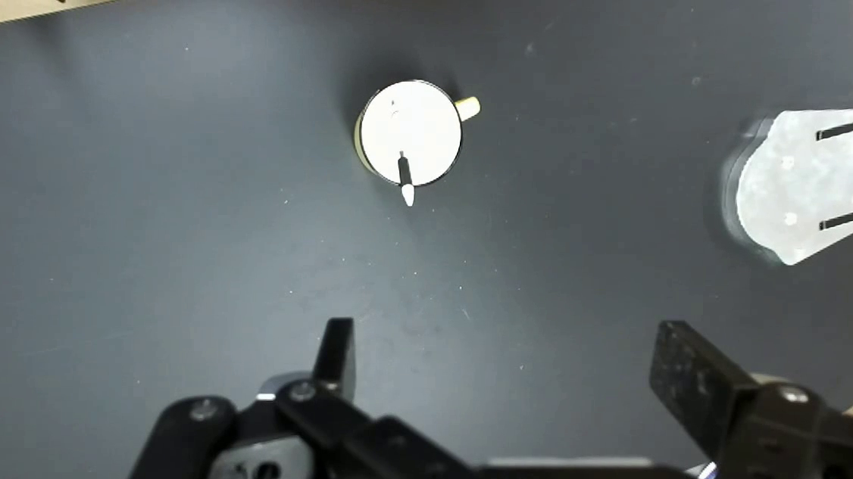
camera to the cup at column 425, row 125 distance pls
Roughly 19.8 inches.

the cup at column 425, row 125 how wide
I'd put it at 3.7 inches.

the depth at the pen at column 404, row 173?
I'd estimate 19.7 inches.

